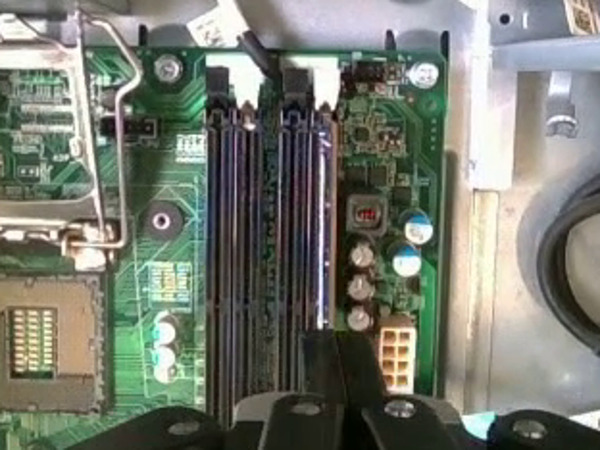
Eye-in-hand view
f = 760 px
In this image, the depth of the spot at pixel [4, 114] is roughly 21.2 cm.
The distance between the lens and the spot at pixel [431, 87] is 21.5 cm.
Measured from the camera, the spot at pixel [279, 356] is 22.3 cm away.
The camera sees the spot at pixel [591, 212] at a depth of 22.8 cm.
